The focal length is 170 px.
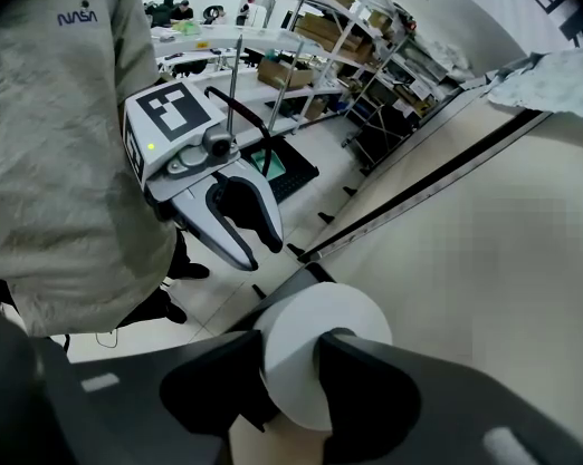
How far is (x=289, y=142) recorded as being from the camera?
184.9 cm

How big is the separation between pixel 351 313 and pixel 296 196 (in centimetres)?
152.2

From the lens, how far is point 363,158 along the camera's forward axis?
7.469 feet

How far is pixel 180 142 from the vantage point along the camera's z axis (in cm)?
11.6

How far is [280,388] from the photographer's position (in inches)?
2.86

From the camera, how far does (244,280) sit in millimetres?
1121

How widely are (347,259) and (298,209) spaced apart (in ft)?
3.37

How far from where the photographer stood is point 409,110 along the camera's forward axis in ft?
6.60

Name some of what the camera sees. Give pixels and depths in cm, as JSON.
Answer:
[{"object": "roll", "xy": [318, 313], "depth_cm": 9.7}]

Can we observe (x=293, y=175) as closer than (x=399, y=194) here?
No

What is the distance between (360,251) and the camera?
51.8cm

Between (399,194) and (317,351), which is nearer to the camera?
(317,351)

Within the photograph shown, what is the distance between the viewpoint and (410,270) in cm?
21.2

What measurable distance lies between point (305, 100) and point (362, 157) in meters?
1.14

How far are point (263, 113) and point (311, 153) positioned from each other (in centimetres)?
70.6

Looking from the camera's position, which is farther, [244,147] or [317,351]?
[244,147]

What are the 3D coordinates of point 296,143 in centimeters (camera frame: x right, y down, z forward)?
(5.8, -104.9, 188.2)

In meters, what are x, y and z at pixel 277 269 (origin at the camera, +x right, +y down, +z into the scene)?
(-0.104, 0.272, 1.225)
